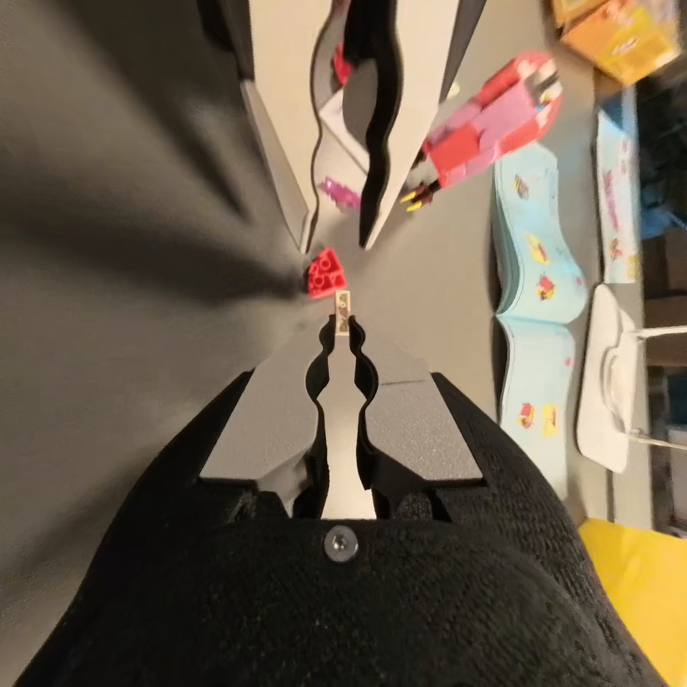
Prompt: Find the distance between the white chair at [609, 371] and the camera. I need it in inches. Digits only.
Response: 14.6

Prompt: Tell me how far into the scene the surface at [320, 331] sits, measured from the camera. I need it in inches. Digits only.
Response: 4.7

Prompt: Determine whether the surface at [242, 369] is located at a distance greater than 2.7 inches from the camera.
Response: yep

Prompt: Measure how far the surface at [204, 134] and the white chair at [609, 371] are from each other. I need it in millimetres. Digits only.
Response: 491

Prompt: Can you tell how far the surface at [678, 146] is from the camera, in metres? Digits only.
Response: 2.904

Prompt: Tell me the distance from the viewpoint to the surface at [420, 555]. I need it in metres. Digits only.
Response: 0.049

